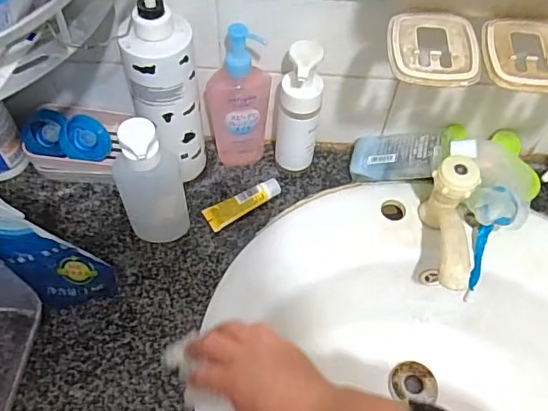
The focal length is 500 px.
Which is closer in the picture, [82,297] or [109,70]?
[82,297]

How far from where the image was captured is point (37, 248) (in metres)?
0.48

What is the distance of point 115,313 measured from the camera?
518 millimetres

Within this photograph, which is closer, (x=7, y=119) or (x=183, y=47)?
(x=183, y=47)

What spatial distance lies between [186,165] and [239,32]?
6.71 inches

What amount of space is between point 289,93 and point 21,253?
12.28 inches

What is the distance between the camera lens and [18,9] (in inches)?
15.60

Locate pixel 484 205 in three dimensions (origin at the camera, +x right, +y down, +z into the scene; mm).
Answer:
(228, 0, 538)

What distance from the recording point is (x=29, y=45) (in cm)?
42.6

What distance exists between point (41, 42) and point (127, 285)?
0.836 feet

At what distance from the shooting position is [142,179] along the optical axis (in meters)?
0.47

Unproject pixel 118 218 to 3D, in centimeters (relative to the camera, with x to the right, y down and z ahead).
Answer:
(-18.2, 1.5, 58.3)

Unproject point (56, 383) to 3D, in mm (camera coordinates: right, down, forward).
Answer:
(-209, 171, 479)

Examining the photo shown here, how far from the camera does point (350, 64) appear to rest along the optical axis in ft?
1.78

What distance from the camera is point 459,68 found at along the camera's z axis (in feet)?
1.27

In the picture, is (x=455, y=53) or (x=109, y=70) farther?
(x=109, y=70)

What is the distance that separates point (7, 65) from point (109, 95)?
0.19 metres

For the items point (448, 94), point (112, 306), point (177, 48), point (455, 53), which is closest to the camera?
point (455, 53)

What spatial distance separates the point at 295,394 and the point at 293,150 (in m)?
0.30

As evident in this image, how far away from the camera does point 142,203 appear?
50.2 centimetres

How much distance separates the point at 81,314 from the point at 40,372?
6.4 centimetres

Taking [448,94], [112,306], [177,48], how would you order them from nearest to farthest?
1. [177,48]
2. [112,306]
3. [448,94]

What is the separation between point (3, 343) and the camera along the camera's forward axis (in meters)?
0.50
